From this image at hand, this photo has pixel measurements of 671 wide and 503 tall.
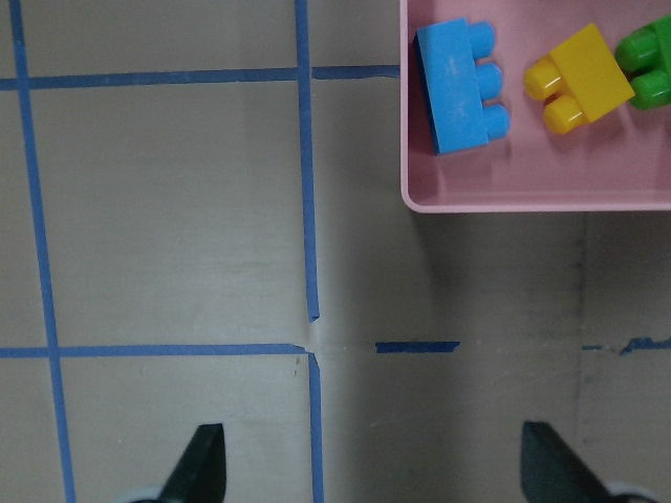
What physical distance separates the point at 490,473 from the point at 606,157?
301 mm

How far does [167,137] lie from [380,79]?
0.617 ft

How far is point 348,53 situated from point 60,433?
438mm

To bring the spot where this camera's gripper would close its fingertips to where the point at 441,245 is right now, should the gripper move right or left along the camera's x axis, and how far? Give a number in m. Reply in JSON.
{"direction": "right", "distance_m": 0.077}

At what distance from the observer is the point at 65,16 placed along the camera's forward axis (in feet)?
1.33

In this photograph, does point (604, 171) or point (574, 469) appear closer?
point (574, 469)

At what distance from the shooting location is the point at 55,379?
1.482ft

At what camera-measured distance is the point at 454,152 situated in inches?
16.06

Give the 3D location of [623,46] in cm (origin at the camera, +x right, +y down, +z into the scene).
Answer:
(21.8, -15.7, 37.2)

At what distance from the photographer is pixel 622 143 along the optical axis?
402 millimetres

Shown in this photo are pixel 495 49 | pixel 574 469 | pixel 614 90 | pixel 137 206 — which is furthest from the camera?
pixel 137 206

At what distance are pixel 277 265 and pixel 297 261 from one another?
0.060 ft

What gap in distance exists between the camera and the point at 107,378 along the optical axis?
17.72 inches

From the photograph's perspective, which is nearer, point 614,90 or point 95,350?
point 614,90

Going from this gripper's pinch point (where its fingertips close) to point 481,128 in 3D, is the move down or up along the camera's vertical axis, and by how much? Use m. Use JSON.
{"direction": "up", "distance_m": 0.153}

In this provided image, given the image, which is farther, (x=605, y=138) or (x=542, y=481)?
(x=605, y=138)

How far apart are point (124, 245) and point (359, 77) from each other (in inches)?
9.94

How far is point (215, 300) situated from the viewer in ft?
1.43

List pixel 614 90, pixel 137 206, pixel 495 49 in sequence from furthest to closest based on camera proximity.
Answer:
pixel 137 206 → pixel 495 49 → pixel 614 90

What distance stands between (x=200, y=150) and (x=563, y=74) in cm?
29.7

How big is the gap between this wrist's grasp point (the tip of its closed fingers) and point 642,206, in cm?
26.4

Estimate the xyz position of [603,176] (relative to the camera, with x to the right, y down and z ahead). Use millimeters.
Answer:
(221, -62, 406)

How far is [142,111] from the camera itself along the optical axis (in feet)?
1.36

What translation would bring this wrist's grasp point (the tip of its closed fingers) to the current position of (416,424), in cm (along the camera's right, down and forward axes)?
(5.9, 10.2, 28.7)

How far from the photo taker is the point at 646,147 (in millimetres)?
401

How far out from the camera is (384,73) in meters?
0.40

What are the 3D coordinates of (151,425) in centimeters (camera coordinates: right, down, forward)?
(-17.7, 16.5, 45.5)
